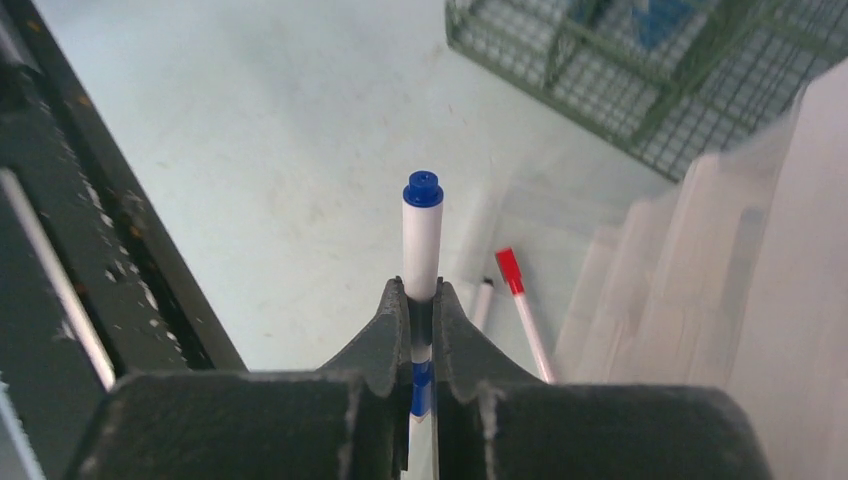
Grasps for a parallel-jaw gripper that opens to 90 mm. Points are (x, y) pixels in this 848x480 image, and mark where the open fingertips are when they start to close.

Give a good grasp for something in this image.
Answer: [[502, 319], [541, 304]]

